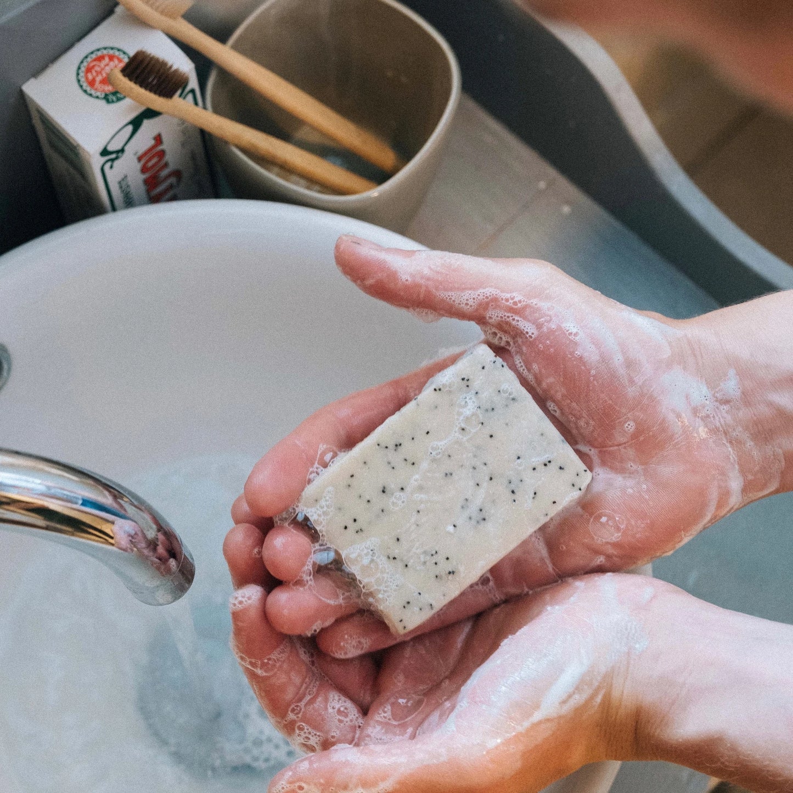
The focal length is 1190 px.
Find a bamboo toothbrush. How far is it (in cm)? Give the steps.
Position in the image: (165, 100)
Opposite edges: (112, 69), (365, 190)
Apparent span = sqrt((365 - 112)^2 + (190 - 69)^2) = 280 px
True span: about 11.0 cm
Distance = focal length * true span / apparent span = 1190 * 11.0 / 280 = 46.8 cm
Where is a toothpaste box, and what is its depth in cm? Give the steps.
Position in the image: (114, 127)
Opposite edges: (79, 41), (146, 203)
Apparent span = sqrt((146 - 79)^2 + (203 - 41)^2) = 175 px
True span: about 6.8 cm
Distance = focal length * true span / apparent span = 1190 * 6.8 / 175 = 46.2 cm
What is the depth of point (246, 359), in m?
0.505
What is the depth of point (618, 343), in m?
0.431
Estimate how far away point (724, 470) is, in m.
0.440
